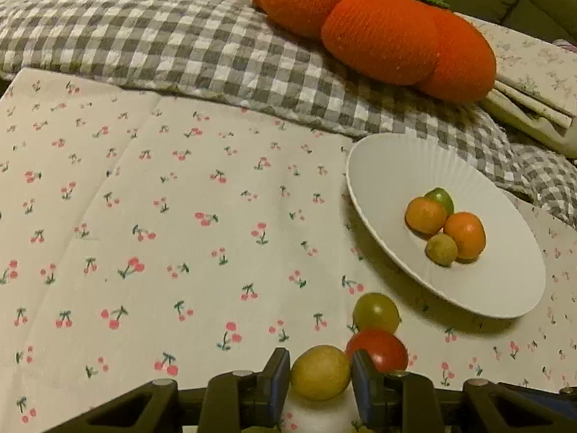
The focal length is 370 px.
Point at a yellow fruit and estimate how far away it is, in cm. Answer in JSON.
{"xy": [320, 372], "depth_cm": 16.4}
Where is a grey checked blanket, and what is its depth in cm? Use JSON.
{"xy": [131, 40], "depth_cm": 28.9}
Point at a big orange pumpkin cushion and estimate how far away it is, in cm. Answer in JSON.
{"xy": [375, 31], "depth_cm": 31.1}
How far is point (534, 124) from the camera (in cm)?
52.5
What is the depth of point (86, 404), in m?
0.15
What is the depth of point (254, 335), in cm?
21.3
